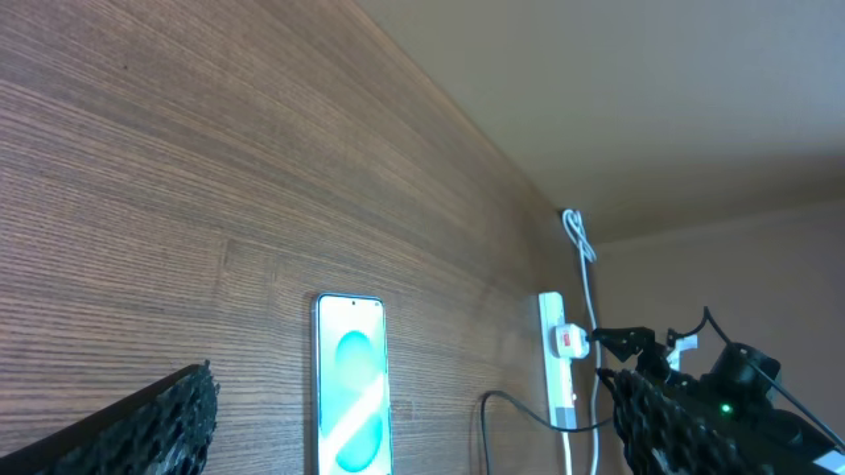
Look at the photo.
Compute the up-down displacement of the phone at [353, 437] from the gripper's pointing axis in the gripper's frame. Use centimetres. Count up as positive. -17.7
Is the phone at [353, 437] still farther away than 31 cm along the line the tool tip is pointing? no
The gripper must shift which way to line up with the phone at [353, 437], left or right? left
